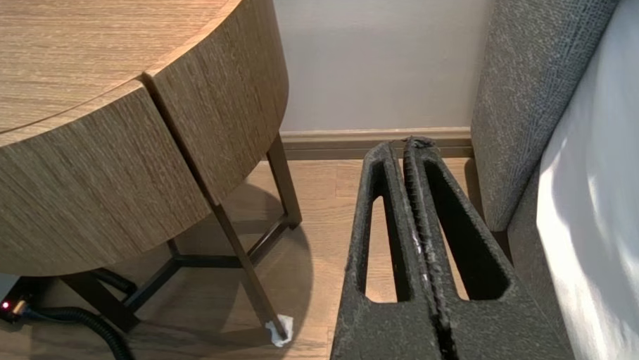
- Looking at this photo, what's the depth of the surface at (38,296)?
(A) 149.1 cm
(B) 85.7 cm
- B
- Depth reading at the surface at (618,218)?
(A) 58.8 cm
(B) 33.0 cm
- B
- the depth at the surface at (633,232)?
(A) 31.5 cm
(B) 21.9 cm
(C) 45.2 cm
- A
